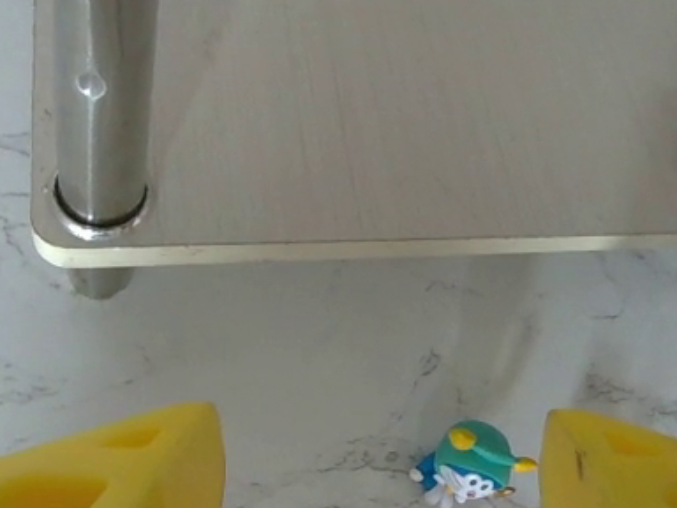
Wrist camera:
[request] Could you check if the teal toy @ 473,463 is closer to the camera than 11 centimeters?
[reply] No
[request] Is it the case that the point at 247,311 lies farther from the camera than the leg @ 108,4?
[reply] Yes
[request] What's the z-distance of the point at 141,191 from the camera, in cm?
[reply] That's 21.6 centimeters.
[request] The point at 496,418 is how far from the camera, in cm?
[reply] The depth is 30.3 centimeters.
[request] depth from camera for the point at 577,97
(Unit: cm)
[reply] It's about 30.8 centimeters away.
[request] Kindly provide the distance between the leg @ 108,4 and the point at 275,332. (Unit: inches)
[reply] Looks like 6.9 inches.
